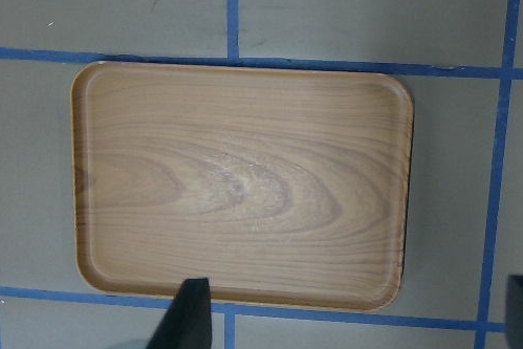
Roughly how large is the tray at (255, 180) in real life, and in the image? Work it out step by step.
True size ~ 31.5 cm
Opposite edges: (75, 179), (406, 193)
Apparent size = sqrt((406 - 75)**2 + (193 - 179)**2) = 331 px
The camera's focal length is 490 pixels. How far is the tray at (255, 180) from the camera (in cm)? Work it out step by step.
Distance = focal length * true size / apparent size = 490 * 31.5 / 331 = 46.6 cm
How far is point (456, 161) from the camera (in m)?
0.445
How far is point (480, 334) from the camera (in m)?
0.466
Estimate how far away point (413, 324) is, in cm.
46.9
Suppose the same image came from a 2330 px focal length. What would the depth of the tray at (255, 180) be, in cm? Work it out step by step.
Distance = focal length * true size / apparent size = 2330 * 31.5 / 331 = 221.7 cm
